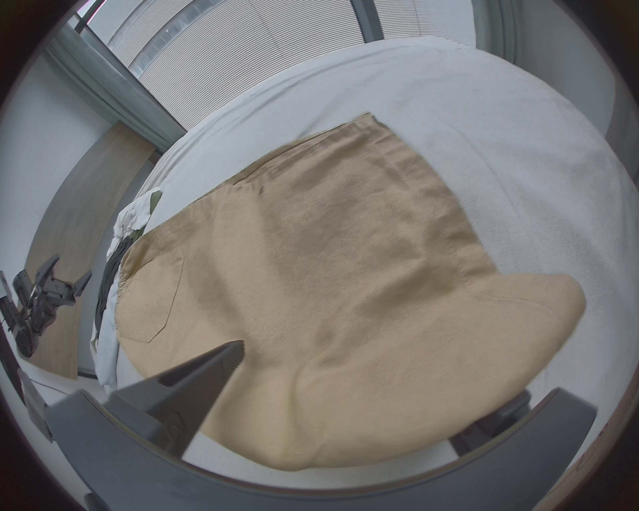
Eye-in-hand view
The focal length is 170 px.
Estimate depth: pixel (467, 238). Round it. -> 3 in
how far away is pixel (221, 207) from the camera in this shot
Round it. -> 6 in
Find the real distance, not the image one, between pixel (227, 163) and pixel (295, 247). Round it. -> 9 in
